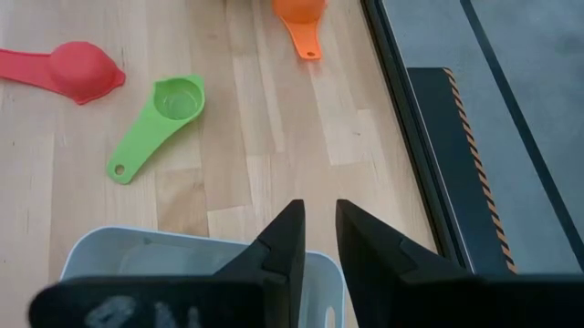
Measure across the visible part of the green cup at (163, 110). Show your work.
Physical span ≈ 12.9 cm
Opposite edges: (107, 165), (200, 76)
Span in pixels = √((200 - 107)² + (165 - 76)²) = 129 px
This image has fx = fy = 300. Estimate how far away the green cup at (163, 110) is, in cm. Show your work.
Distance = focal length × physical span / span in pixels = 300 × 12.9 / 129 = 30.0 cm
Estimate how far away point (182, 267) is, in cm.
27.7
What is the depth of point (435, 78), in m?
1.47
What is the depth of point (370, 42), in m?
0.40
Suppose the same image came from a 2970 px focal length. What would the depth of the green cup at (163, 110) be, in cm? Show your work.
Distance = focal length × physical span / span in pixels = 2970 × 12.9 / 129 = 297.0 cm
